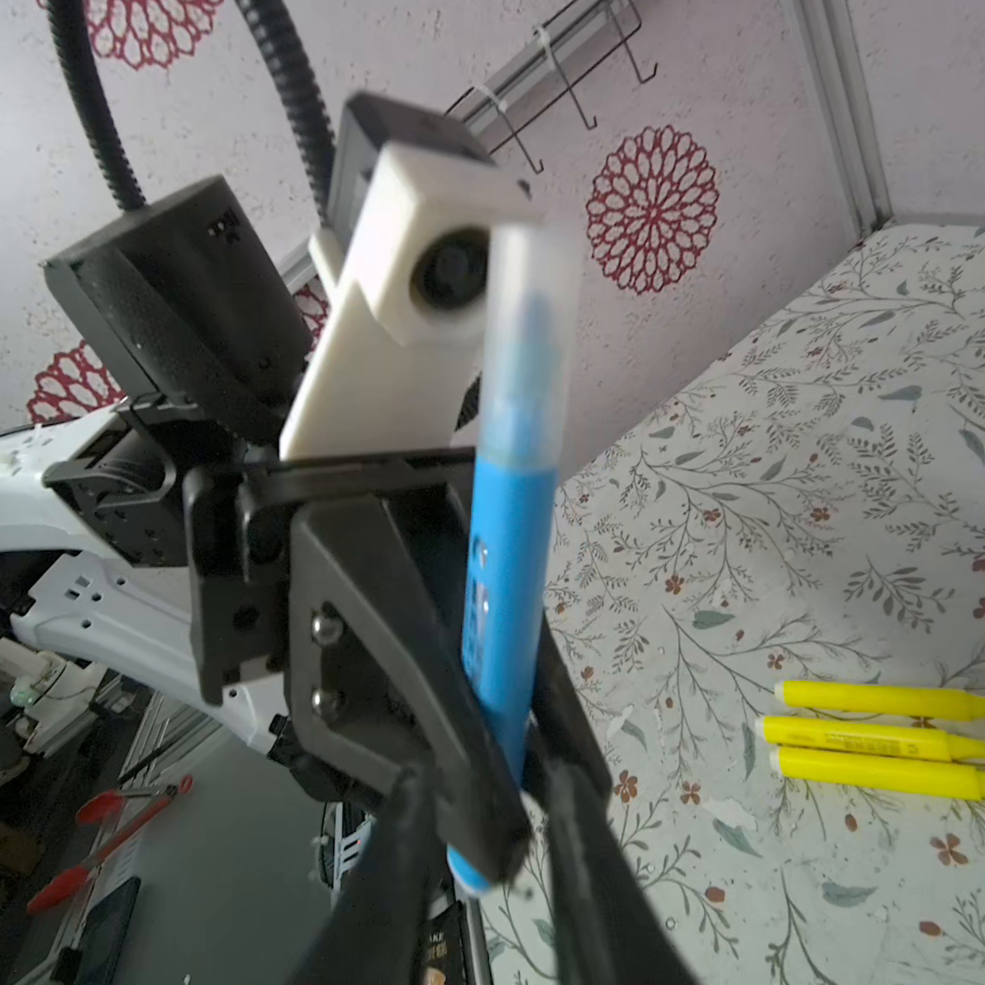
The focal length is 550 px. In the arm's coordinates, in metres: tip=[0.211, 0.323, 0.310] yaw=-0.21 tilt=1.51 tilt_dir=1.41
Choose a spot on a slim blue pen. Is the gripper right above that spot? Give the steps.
Slim blue pen: pixel (516, 387)
Spot straight below the gripper: (508, 815)
Gap right in the picture ≈ 0.036 m
Gap up in the picture ≈ 0.030 m
Picture right, in the arm's axes = (cos(yaw), sin(yaw)) = (cos(-0.21), sin(-0.21)) = (0.978, -0.208)
Picture up, in the arm's axes = (-sin(yaw), cos(yaw)) = (0.208, 0.978)
Move = gap right × picture right + gap up × picture up = 0.036 × (0.978, -0.208) + 0.030 × (0.208, 0.978) = (0.041, 0.022) m
New position = tip + move = (0.211, 0.323) + (0.041, 0.022) = (0.252, 0.345) m
Distance to move = √(0.041² + 0.022²) = 0.047 m
Lined up (within 0.02 m)? 0.047 ≥ 0.02, so no
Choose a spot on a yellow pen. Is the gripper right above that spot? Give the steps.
Yellow pen: pixel (945, 704)
Spot straight below the gripper: (508, 815)
Gap right in the picture ≈ 0.115 m
Gap up in the picture ≈ 0.154 m
Picture right, in the arm's axes = (cos(yaw), sin(yaw)) = (cos(-0.21), sin(-0.21)) = (0.978, -0.208)
Picture up, in the arm's axes = (-sin(yaw), cos(yaw)) = (0.208, 0.978)
Move = gap right × picture right + gap up × picture up = 0.115 × (0.978, -0.208) + 0.154 × (0.208, 0.978) = (0.145, 0.127) m
New position = tip + move = (0.211, 0.323) + (0.145, 0.127) = (0.356, 0.450) m
Distance to move = √(0.145² + 0.127²) = 0.193 m
Lined up (within 0.02 m)? 0.193 ≥ 0.02, so no
